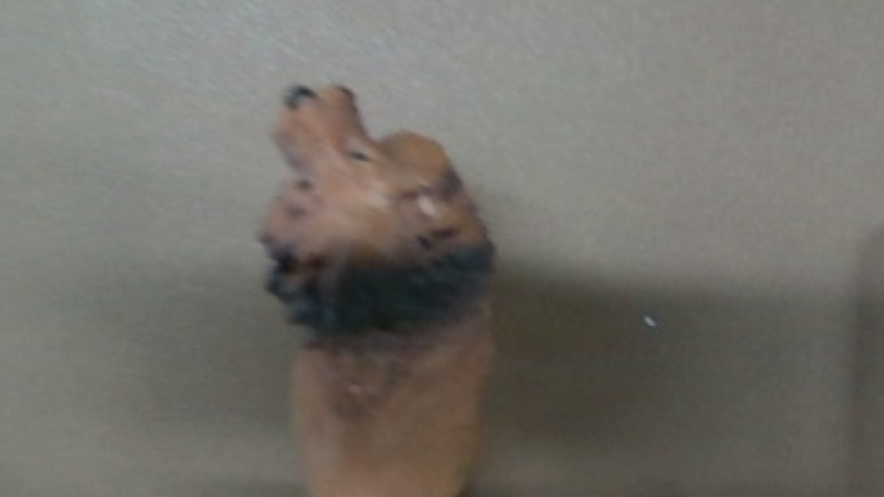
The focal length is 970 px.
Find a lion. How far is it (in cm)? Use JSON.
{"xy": [376, 239], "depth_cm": 13.3}
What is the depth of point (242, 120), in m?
0.19
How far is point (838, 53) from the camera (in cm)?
19.8
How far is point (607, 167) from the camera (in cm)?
19.7
